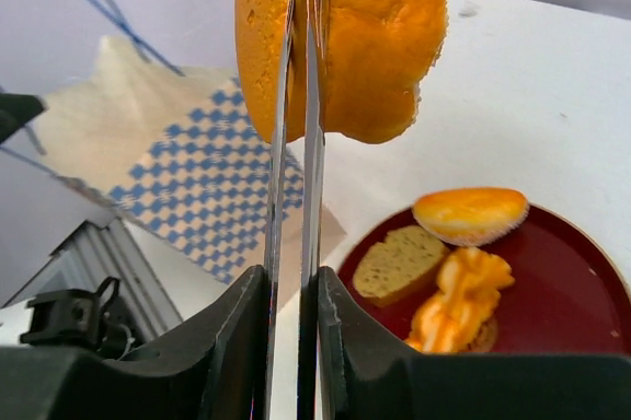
Pick the slice at (400, 265) as your reference: is the plate at (568, 305) to the left or to the right in the frame?
Answer:
right
Which direction, right or left, gets the plate at (568, 305) over to the round bun at (463, 216)?
Answer:
left
Looking from the round bun at (463, 216) in the image, is the plate at (568, 305) up or down?
Answer:
down
